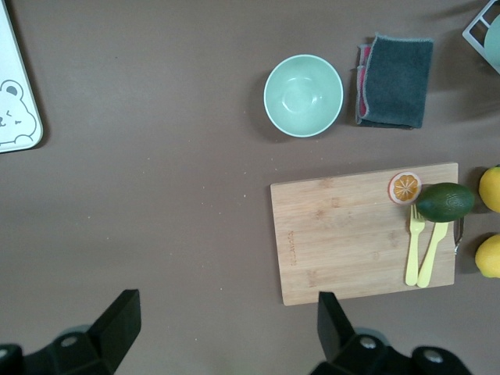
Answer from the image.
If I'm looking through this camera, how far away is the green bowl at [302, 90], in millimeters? 487 millimeters.
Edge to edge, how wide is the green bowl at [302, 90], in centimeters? 11.7 centimeters.
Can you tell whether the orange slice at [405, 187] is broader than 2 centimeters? Yes.
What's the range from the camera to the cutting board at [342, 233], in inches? 21.4 inches.
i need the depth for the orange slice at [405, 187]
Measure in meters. 0.521 meters.
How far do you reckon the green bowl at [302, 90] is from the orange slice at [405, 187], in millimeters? 243 millimeters.
